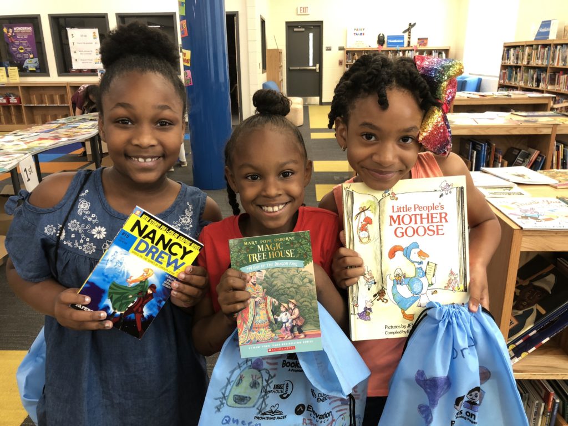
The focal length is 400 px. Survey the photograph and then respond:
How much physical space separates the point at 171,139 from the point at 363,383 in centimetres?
75

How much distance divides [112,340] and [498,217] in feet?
4.10

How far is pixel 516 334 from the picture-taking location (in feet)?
4.61

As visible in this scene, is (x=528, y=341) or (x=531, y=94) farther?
(x=531, y=94)

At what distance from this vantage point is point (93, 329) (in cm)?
95

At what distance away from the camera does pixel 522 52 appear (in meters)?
7.97

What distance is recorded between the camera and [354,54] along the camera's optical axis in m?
12.3

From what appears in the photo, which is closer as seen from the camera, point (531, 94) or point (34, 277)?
point (34, 277)

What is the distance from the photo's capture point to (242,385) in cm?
87

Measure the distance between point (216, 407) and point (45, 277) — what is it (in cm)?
57

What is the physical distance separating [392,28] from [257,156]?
1287cm

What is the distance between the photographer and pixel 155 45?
1051 millimetres

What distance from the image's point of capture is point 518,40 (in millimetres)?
8938

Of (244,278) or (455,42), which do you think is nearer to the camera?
(244,278)

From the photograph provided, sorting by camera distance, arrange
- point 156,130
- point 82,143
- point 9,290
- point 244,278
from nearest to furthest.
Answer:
point 244,278, point 156,130, point 9,290, point 82,143

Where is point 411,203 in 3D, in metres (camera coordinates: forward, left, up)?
(0.97, -0.31, 0.02)

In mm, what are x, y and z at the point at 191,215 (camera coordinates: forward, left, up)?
(1099, 258, -7)

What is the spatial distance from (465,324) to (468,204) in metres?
0.39

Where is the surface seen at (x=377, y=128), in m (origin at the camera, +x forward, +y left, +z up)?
(0.94, -0.22, 0.20)

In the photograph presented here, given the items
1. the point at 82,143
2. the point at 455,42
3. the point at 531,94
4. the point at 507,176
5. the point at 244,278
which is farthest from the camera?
the point at 455,42

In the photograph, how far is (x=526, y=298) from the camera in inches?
57.6

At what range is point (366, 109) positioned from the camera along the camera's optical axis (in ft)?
3.12

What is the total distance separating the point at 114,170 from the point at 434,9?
43.7 feet
